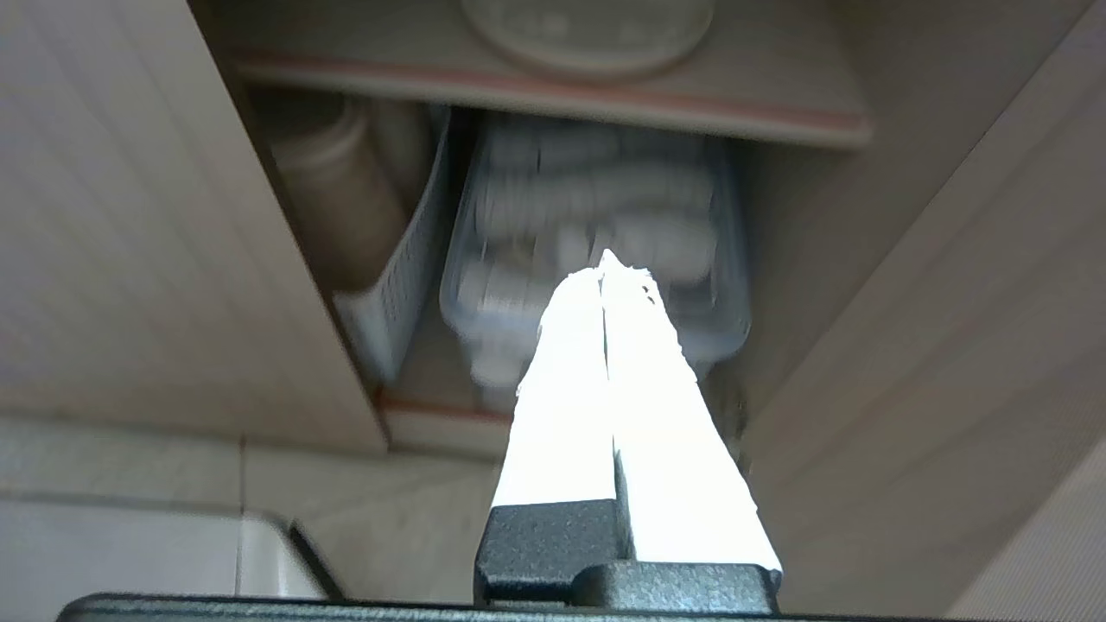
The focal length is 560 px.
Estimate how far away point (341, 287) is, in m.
0.603
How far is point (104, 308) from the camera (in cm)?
47.4
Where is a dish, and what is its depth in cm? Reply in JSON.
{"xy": [588, 30], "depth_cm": 44.8}
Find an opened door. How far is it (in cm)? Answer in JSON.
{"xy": [950, 346], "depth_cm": 30.4}
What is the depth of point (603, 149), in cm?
69.1
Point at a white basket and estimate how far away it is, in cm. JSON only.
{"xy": [389, 285], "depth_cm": 59.4}
